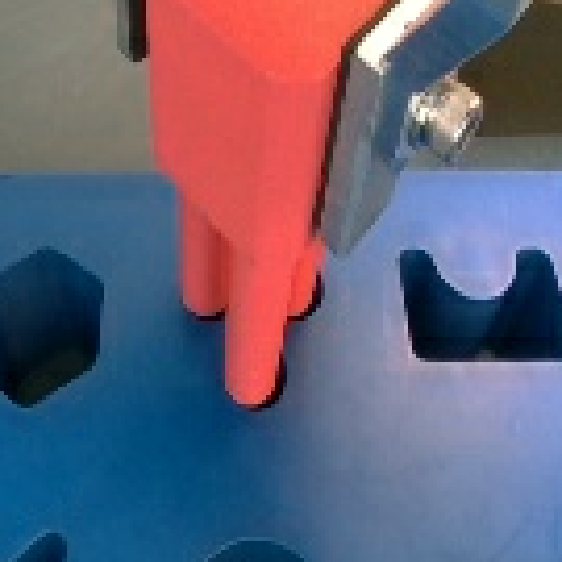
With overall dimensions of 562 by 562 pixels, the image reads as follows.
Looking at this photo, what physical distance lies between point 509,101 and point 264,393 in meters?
0.179

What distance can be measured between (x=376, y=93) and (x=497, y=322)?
149 millimetres

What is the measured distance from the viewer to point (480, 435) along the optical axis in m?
0.193

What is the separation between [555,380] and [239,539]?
0.329 feet

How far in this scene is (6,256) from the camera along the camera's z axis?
20.4 centimetres

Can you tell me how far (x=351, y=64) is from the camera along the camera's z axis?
110 millimetres

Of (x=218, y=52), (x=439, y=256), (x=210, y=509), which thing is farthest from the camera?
(x=439, y=256)

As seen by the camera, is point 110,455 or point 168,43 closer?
point 168,43

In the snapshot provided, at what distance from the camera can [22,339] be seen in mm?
223

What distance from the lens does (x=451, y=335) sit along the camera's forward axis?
0.229m

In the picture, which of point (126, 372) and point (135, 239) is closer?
point (126, 372)

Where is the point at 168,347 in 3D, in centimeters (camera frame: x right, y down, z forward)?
(-3.4, 1.5, 19.5)

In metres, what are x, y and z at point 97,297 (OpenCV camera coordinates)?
(-0.061, 0.004, 0.211)

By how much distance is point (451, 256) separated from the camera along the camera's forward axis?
0.219 meters

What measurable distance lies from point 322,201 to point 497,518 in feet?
0.303

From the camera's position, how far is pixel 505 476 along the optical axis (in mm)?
188

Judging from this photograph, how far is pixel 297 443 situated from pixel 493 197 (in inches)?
3.87

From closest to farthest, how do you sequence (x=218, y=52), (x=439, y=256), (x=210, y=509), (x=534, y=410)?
(x=218, y=52) → (x=210, y=509) → (x=534, y=410) → (x=439, y=256)

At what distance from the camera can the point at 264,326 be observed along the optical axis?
6.34 inches

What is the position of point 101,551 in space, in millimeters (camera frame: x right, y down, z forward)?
(-47, 53, 168)

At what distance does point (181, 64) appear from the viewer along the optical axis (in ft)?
0.407

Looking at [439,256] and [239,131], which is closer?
[239,131]

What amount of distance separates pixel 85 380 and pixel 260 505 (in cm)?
5.7
